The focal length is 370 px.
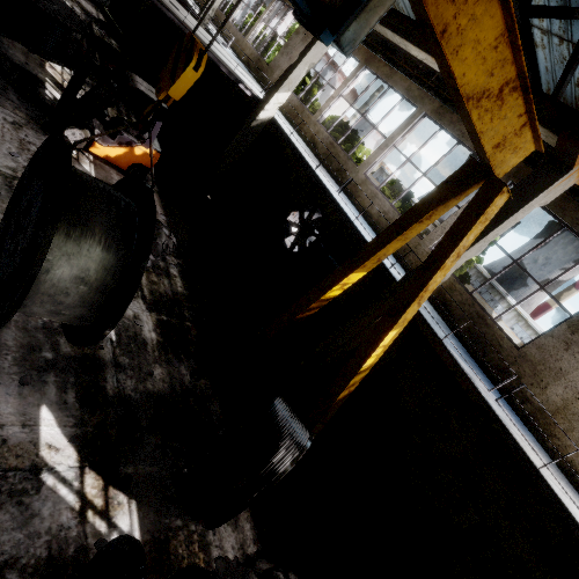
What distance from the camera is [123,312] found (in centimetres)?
365

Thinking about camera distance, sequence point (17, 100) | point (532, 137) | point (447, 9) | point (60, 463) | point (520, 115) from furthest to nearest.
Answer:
point (17, 100)
point (532, 137)
point (520, 115)
point (60, 463)
point (447, 9)

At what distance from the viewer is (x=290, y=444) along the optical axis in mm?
5052

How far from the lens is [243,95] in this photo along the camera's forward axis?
20.5 meters

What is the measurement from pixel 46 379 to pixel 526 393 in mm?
9602

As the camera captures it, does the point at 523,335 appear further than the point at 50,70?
Yes

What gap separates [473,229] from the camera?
5.85 meters

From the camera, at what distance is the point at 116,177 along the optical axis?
11.0 metres

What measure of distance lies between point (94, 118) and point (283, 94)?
608 cm

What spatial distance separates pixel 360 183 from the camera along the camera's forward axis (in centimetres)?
1351

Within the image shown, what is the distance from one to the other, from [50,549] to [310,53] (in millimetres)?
13988

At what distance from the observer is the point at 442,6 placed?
3797mm

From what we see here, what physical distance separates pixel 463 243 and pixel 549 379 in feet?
15.5

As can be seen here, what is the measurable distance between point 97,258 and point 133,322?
4195 millimetres

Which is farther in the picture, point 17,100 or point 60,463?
point 17,100

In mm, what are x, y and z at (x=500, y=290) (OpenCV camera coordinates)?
(28602, 325, 51316)

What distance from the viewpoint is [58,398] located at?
17.1 ft

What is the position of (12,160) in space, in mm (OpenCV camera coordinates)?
(-6012, -2757, 8084)

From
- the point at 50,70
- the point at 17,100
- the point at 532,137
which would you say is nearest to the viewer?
the point at 532,137

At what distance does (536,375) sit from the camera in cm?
848

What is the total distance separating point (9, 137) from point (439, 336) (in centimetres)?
1052

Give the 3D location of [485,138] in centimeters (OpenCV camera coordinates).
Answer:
(265, -201, 527)

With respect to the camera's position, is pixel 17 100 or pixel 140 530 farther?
pixel 17 100
